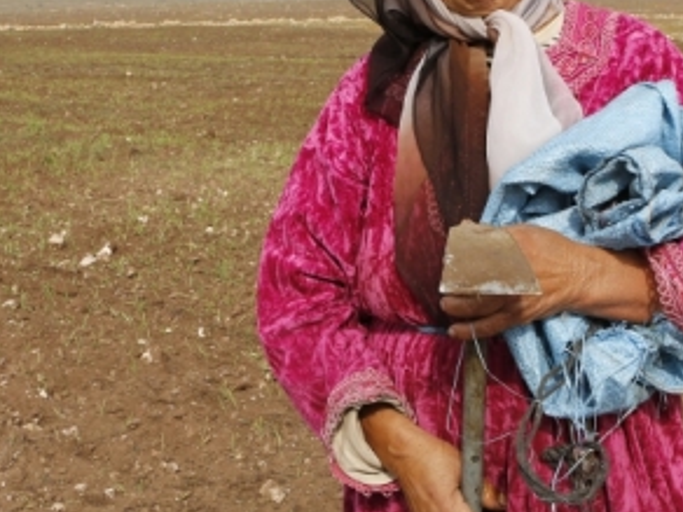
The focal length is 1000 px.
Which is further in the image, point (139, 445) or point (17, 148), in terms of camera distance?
point (17, 148)

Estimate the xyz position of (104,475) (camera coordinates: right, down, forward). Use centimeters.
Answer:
(-88, 81, 380)

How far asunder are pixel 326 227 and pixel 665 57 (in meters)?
0.50

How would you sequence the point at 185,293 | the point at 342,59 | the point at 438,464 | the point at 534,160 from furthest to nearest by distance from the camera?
1. the point at 342,59
2. the point at 185,293
3. the point at 438,464
4. the point at 534,160

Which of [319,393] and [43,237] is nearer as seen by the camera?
[319,393]

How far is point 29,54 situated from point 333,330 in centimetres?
2270

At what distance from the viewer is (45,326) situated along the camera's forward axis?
510 cm

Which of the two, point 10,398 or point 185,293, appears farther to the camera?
point 185,293

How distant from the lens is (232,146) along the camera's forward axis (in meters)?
10.1

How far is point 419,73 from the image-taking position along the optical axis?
4.24 ft

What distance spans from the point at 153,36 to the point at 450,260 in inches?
1194

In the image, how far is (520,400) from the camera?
134 centimetres

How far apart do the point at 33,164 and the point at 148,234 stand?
291 centimetres

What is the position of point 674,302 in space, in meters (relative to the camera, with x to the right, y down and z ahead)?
(0.38, 0.05, 1.16)

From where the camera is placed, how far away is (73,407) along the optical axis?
14.1ft

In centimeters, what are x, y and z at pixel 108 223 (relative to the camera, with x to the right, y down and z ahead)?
(-162, -23, 698)

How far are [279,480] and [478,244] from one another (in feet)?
9.25

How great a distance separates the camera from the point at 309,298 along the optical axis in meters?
1.41

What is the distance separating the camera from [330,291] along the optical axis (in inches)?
55.7

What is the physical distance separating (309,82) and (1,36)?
17.8 metres

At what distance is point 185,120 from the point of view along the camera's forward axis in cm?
1200

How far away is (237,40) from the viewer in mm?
27773

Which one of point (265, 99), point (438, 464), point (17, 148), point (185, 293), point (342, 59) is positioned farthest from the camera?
point (342, 59)
